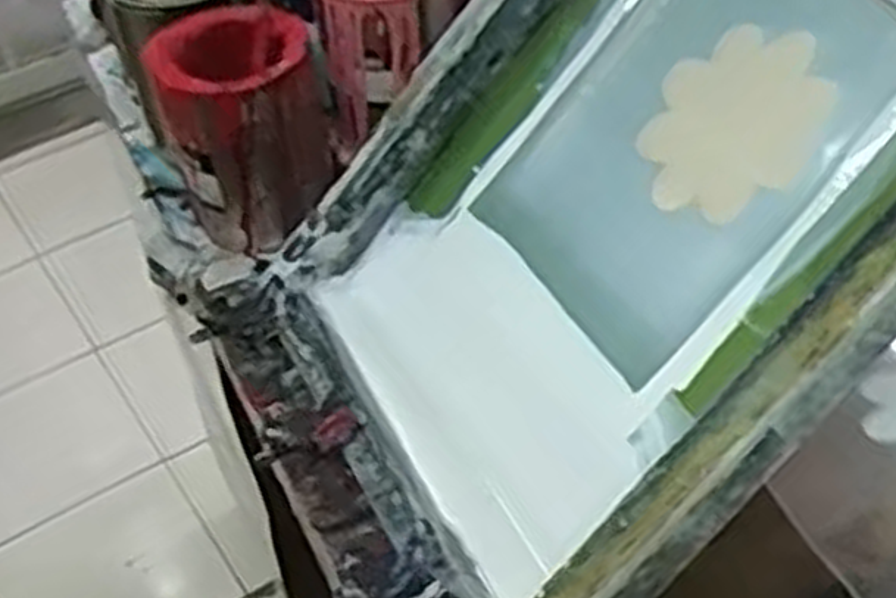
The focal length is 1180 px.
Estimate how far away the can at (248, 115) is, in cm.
84.3
